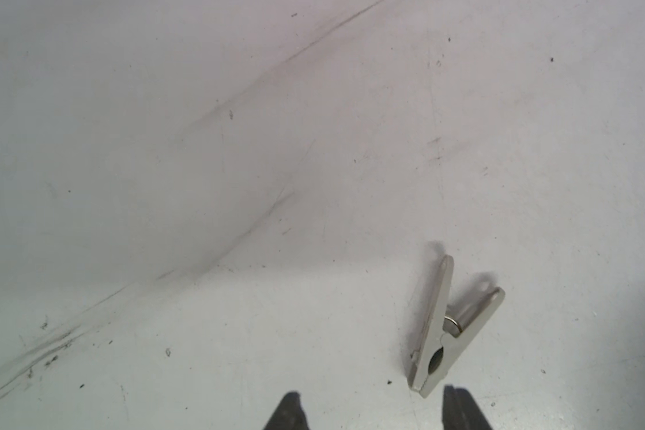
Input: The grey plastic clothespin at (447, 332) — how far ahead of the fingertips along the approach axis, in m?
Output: 0.064 meters.
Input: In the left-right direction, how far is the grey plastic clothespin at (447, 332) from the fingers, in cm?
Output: Right 3.8 centimeters.
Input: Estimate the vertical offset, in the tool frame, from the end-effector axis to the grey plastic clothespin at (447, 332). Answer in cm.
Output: Down 4.5 centimeters.
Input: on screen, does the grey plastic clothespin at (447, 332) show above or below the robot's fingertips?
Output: Above.
